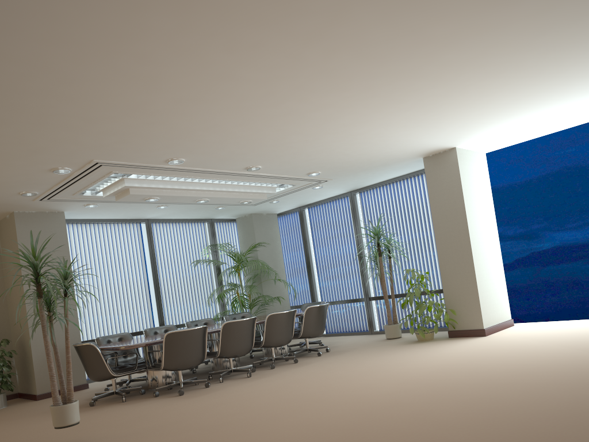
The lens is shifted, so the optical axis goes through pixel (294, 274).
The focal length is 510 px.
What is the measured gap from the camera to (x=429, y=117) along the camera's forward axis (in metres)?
6.31

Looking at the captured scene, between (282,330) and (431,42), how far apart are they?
15.6 ft

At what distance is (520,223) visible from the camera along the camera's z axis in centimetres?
3175

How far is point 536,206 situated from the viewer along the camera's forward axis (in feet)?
103

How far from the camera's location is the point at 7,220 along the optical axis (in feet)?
27.5

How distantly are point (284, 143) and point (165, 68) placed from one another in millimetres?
2640

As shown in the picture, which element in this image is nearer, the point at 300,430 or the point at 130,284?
the point at 300,430

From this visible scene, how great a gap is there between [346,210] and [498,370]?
6233mm

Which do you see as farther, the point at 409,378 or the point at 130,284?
the point at 130,284

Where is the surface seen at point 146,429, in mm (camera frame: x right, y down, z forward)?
(-1466, 1524, 5022)

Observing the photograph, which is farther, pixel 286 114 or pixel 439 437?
pixel 286 114

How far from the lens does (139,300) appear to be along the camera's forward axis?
10.3 meters

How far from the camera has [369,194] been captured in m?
10.5

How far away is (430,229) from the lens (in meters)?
9.63

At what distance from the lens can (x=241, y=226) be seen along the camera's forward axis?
11989 mm

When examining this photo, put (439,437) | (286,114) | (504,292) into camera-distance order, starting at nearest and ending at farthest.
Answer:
1. (439,437)
2. (286,114)
3. (504,292)

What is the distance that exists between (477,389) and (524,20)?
3.18m

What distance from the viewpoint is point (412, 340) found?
28.6 feet

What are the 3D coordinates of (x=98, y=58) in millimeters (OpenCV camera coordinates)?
(-1441, -1592, 3731)

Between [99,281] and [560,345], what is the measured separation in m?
7.89

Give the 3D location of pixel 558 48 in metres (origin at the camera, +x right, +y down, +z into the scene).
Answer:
(2.48, -2.12, 4.76)

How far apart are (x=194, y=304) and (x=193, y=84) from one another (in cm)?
727

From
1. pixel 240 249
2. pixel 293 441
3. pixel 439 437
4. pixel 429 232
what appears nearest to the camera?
pixel 439 437
